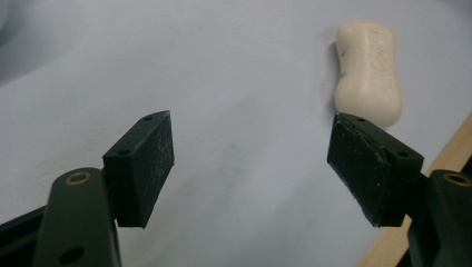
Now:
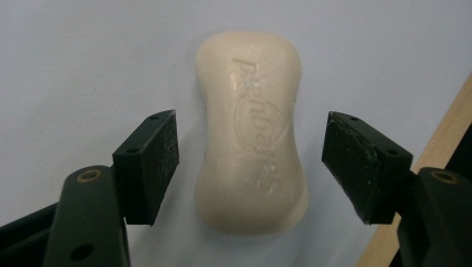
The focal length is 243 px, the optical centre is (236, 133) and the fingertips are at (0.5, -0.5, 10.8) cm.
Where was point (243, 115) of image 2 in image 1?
[373, 53]
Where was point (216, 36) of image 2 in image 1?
[353, 19]
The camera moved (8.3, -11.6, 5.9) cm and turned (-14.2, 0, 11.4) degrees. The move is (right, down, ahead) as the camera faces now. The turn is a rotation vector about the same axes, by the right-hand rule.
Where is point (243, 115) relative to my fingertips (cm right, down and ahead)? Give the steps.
In image 1: (373, 53)
Lens distortion: small
With the camera's turn undone = (373, 53) rotated by (14.2, 0, -11.4) degrees = (365, -52)
Parallax in y = -52 - 115 = -167 px
Pixels from centre = -52 - 133 = -185 px
Depth = (focal length * move down - pixels from centre * move ahead) / parallax = (243 * (-11.6) - (-185) * 5.9) / (-167) = (-2818.8 - (-1091.5)) / (-167) = -1727.3 / (-167) = 10.3 cm
Right of the camera = (x - centre x) * depth / focal length = (243 - 236) * 10.3 / 243 = 0.3 cm
Down from the camera = (y - centre y) * depth / focal length = (115 - 133) * 10.3 / 243 = -0.8 cm
Offset = (right, down, depth) - fingertips = (0.3, -0.8, 10.3) - (0.5, -0.5, 10.8) = (-0.2, -0.3, -0.5) cm
If I closed now, would that point be between the fingertips? yes
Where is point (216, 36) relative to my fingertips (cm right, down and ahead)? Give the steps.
In image 1: (353, 19)
Lens distortion: small
With the camera's turn undone = (353, 19) rotated by (14.2, 0, -11.4) degrees = (339, -93)
Parallax in y = -93 - 36 = -129 px
Pixels from centre = -93 - 133 = -226 px
Depth = (focal length * move down - pixels from centre * move ahead) / parallax = (243 * (-11.6) - (-226) * 5.9) / (-129) = (-2818.8 - (-1333.4)) / (-129) = -1485.4 / (-129) = 11.5 cm
Right of the camera = (x - centre x) * depth / focal length = (216 - 236) * 11.5 / 243 = -0.9 cm
Down from the camera = (y - centre y) * depth / focal length = (36 - 133) * 11.5 / 243 = -4.6 cm
Offset = (right, down, depth) - fingertips = (-0.9, -4.6, 11.5) - (0.5, -0.5, 10.8) = (-1.4, -4.1, 0.7) cm
If I closed now, would that point be between the fingertips? no
